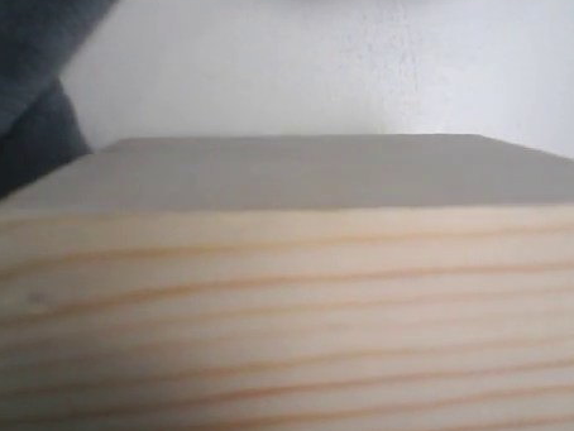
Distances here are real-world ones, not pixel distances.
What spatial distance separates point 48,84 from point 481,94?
119mm

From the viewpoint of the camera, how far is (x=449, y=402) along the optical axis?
0.182ft

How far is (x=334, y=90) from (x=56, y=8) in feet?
0.245

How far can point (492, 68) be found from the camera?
180 mm

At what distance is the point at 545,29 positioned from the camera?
0.178 meters

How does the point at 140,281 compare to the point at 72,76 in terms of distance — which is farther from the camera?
the point at 72,76

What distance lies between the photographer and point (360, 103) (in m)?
0.179

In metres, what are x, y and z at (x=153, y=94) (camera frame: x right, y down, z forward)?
(-0.037, -0.034, 0.175)

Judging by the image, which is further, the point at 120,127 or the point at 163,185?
the point at 120,127

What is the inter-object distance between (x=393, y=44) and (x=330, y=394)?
14.1cm

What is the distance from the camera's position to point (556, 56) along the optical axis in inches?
7.09

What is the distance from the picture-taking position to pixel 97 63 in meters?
0.172

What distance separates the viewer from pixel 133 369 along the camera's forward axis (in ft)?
0.174

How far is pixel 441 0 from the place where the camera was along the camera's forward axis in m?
0.175

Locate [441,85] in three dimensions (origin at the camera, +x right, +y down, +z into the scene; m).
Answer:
(0.045, -0.038, 0.180)

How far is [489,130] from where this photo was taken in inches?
7.23

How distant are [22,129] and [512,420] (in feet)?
0.477

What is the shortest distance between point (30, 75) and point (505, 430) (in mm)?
139

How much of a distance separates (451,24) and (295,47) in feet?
0.150

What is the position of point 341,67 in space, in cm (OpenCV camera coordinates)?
(1.6, -4.2, 17.7)

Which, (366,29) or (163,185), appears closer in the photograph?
(163,185)
